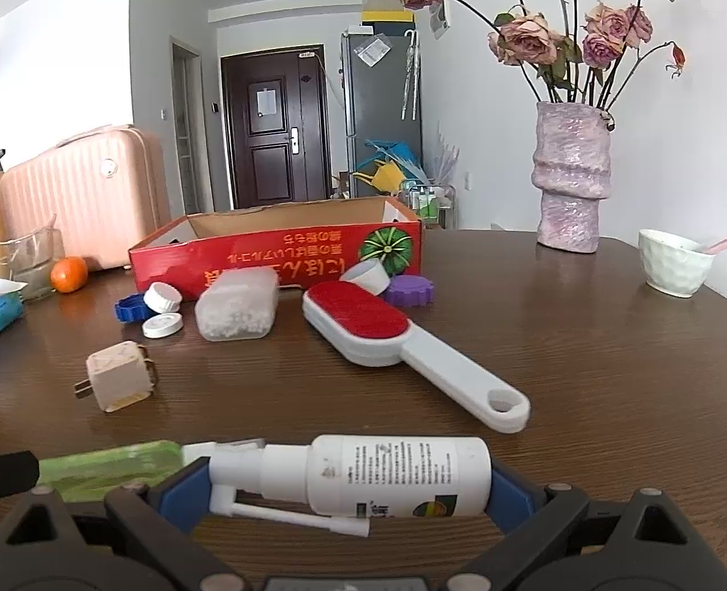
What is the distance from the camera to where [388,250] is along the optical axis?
0.454 metres

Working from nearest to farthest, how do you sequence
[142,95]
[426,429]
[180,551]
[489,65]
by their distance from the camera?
[180,551]
[426,429]
[489,65]
[142,95]

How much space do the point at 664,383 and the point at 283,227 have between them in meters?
0.559

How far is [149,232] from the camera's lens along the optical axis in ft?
2.043

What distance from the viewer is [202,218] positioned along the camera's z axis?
2.083 feet

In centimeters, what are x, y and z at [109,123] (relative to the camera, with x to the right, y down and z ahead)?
(-172.9, -128.6, 237.9)

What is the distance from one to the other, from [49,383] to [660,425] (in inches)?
19.17

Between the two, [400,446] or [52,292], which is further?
[52,292]

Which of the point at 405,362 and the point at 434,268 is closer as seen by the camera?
the point at 405,362

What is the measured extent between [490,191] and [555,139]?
1.110 meters

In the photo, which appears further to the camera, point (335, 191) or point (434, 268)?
point (335, 191)

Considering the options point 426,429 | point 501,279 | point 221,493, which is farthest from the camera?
point 501,279

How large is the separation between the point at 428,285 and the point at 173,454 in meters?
0.300

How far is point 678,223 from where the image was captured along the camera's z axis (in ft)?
1.906

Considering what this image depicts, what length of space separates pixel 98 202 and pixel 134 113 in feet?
8.146

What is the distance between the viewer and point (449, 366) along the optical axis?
26.1cm

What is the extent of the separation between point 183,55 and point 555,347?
4292 mm

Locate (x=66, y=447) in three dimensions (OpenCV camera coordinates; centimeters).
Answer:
(-19.9, 9.3, 21.4)

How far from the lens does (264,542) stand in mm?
159

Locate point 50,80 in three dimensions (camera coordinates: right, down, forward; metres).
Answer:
(-2.256, -1.741, 2.172)

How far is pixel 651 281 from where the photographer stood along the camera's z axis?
476 mm

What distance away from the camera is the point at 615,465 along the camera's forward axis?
0.191 m

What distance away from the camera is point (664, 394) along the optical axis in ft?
0.825
